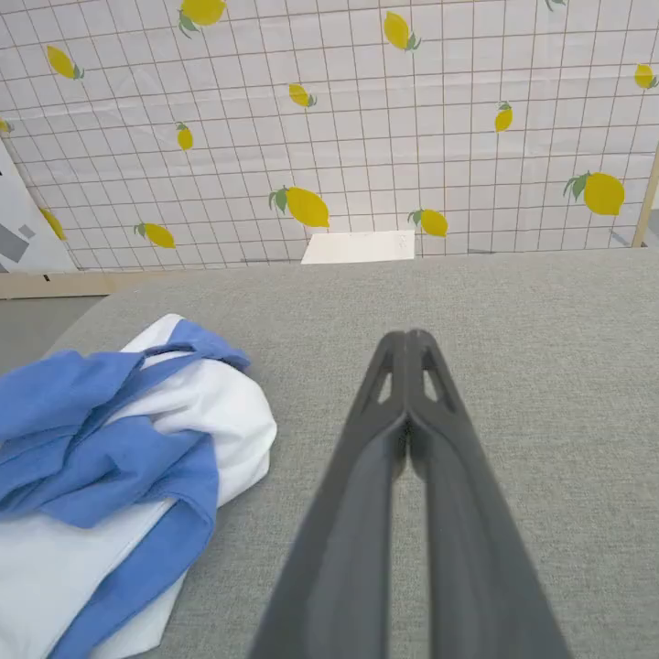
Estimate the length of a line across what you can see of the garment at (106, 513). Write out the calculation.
True size ≈ 12.4 cm
Endpoints: (30, 365), (164, 624)
Size in pixels = √((164 − 30)² + (624 − 365)²) = 292 px
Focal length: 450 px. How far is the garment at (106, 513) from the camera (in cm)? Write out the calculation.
Distance = focal length × true size ÷ size in pixels = 450 × 12.4 ÷ 292 = 19.1 cm
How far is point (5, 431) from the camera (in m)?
0.175
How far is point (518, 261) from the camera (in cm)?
41.0
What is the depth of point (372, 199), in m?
0.881
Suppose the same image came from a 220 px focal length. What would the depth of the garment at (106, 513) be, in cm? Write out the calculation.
Distance = focal length × true size ÷ size in pixels = 220 × 12.4 ÷ 292 = 9.3 cm
